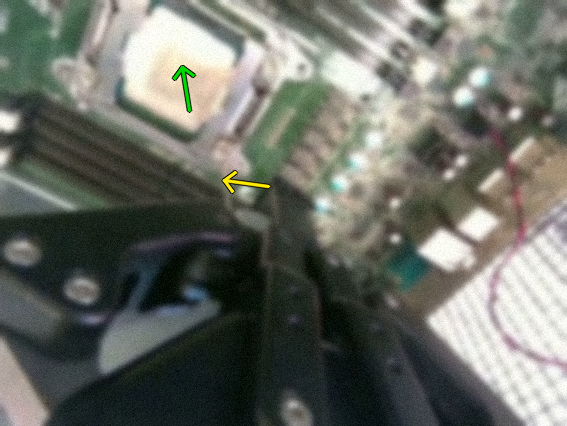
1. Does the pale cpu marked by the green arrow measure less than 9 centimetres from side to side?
yes
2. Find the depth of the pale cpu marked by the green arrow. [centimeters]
18.1
